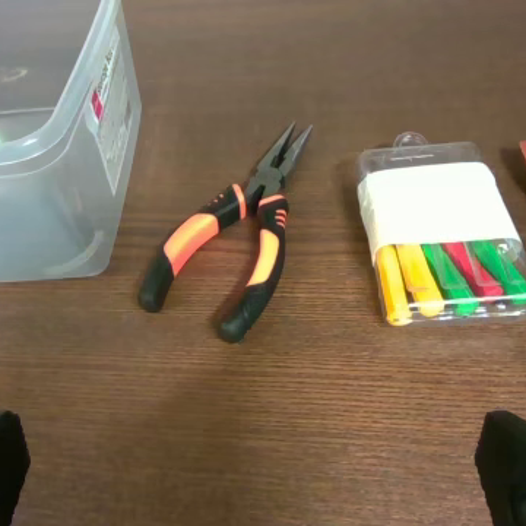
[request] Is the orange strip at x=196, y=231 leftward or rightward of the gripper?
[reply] left
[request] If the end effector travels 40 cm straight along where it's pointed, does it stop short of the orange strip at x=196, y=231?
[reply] no
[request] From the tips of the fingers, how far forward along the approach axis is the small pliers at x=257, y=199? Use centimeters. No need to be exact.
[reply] about 20 cm
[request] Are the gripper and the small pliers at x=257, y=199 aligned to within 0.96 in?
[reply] yes
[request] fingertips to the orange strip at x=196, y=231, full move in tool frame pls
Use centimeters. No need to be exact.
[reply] 3 cm to the left / 2 cm down / 17 cm forward
